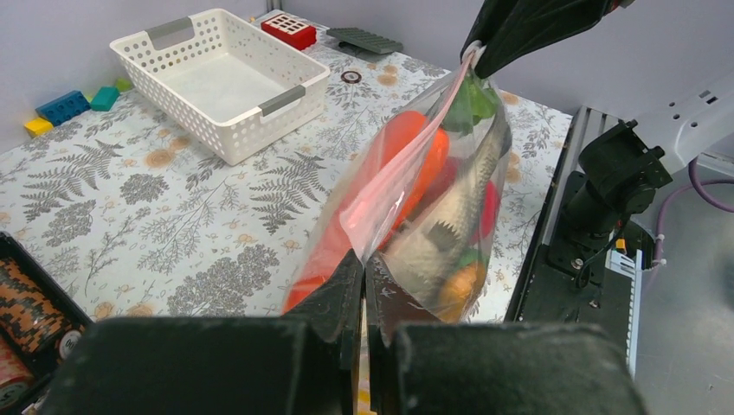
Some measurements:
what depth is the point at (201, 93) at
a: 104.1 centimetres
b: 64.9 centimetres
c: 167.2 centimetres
b

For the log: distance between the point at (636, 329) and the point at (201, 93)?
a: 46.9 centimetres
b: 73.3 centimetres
b

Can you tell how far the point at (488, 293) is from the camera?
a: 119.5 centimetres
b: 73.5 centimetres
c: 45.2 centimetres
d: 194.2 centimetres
c

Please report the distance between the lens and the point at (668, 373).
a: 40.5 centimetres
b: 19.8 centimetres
a

